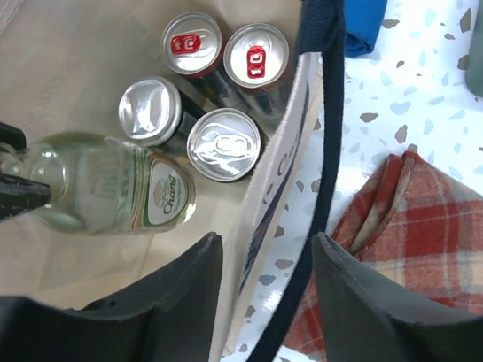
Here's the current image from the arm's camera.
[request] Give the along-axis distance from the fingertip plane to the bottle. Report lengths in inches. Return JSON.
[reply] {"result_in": 2.3}
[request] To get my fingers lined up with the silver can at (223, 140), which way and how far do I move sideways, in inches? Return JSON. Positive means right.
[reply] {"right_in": -1.3}
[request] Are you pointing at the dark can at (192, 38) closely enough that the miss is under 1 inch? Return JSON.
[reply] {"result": false}
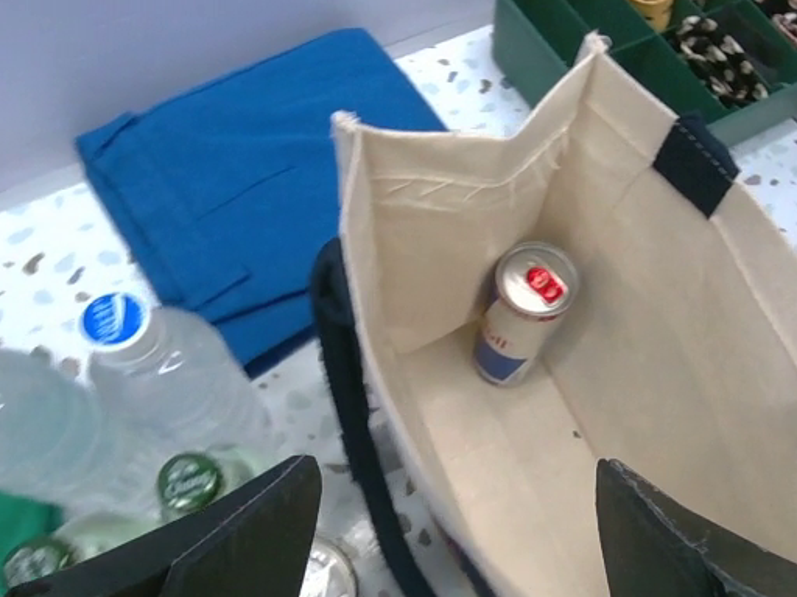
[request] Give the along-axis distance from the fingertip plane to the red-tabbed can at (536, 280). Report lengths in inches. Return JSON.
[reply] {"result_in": 8.3}
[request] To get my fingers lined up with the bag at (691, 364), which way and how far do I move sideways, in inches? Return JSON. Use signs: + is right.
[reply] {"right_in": 4.7}
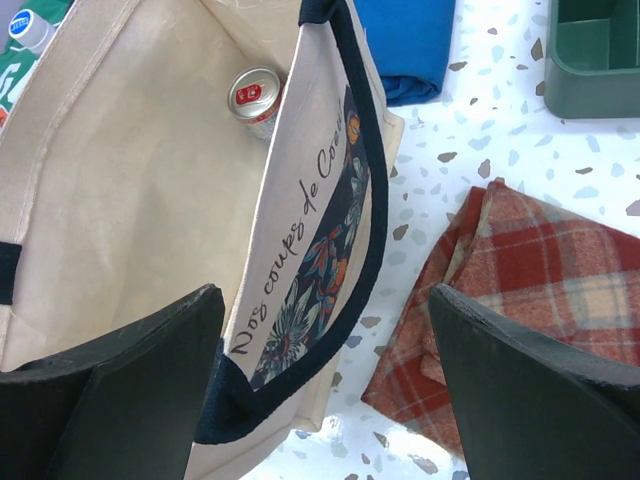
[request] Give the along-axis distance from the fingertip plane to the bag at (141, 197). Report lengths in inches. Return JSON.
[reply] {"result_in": 6.2}
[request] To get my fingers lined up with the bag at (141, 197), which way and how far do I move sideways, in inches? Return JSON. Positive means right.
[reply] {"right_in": -6.1}
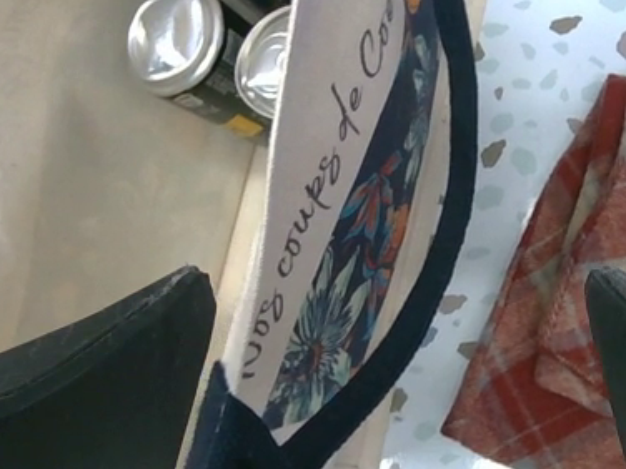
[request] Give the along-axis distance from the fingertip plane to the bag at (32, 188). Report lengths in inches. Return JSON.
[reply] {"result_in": 4.6}
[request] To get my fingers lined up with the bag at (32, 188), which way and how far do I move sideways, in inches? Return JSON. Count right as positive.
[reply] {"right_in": -6.8}
